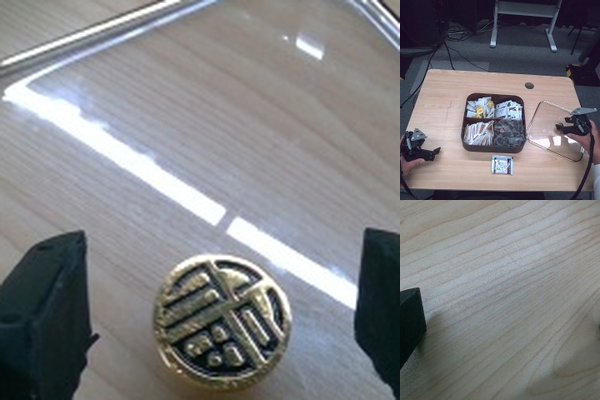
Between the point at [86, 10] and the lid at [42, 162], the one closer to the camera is the lid at [42, 162].
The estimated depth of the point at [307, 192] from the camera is 7 inches.
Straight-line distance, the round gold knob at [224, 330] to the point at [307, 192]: 3 inches.
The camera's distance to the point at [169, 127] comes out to 7 inches.
